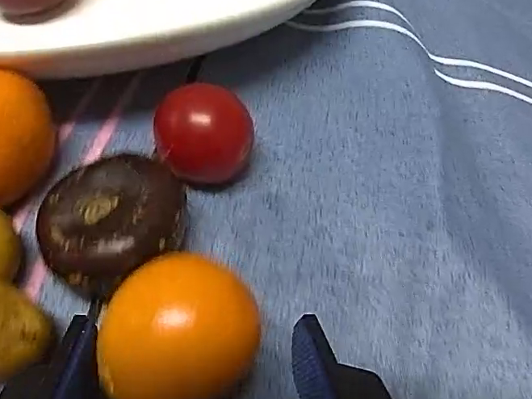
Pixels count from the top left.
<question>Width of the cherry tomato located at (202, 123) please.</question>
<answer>29 millimetres.</answer>
